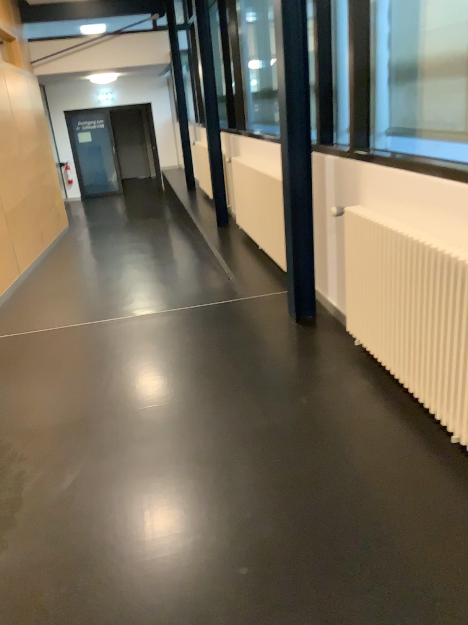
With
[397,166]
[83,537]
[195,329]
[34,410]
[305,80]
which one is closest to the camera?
[83,537]

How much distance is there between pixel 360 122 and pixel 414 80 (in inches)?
13.6

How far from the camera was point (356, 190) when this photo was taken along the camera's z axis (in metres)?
2.96

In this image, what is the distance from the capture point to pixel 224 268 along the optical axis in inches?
181

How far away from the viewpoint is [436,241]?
206 cm

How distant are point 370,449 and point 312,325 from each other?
132 cm

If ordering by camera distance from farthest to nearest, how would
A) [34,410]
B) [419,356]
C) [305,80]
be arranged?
1. [305,80]
2. [34,410]
3. [419,356]

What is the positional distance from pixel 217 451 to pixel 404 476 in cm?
79

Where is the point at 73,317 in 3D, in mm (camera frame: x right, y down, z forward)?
(-1225, 90, 3955)

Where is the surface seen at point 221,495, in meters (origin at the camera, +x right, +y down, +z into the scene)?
(-0.04, 0.74, 2.02)

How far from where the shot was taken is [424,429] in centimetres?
227

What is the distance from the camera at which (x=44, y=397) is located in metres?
2.84

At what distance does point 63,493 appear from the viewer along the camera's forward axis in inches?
83.0

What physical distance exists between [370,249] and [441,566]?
59.9 inches

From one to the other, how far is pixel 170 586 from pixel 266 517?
0.41 m

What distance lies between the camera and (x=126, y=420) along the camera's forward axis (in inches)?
101

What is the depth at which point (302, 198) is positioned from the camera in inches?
129

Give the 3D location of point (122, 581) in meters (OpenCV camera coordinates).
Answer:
(-0.37, 0.91, 1.70)

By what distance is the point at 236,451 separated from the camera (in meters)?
2.27

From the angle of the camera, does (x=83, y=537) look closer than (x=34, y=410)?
Yes

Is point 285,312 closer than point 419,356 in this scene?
No

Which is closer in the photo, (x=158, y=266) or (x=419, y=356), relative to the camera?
(x=419, y=356)

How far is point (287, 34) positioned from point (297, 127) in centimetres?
51
